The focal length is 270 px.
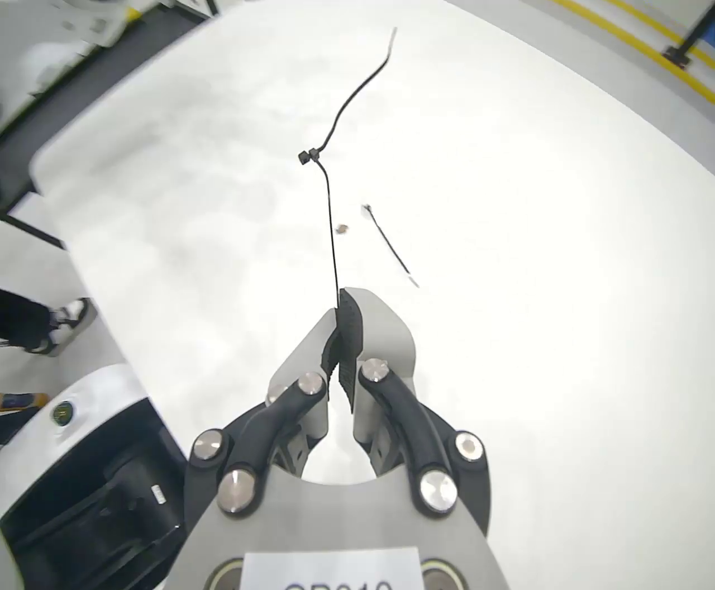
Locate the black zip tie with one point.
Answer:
(332, 236)

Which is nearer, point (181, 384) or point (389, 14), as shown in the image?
point (181, 384)

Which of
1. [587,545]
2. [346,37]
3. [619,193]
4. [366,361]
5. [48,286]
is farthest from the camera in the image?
[48,286]

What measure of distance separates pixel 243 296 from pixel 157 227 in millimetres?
133

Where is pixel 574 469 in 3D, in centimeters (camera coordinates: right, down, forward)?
(18.0, 14.1, 19.9)

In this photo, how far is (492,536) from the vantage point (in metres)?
0.19

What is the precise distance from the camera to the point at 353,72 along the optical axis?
1.070 ft

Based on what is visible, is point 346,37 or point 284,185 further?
point 346,37

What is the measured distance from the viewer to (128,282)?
275 mm

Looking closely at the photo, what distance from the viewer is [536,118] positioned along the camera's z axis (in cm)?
28.6

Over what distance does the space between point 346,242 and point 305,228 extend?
45 mm

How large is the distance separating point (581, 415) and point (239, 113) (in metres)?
0.47

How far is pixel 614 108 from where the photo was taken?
0.926 ft

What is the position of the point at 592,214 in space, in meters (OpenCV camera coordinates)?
(0.244, -0.075, 0.252)

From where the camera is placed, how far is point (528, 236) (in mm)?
252

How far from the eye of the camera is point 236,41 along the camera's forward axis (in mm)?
366

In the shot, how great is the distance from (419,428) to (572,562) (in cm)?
25.8

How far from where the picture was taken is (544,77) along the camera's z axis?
0.983 ft
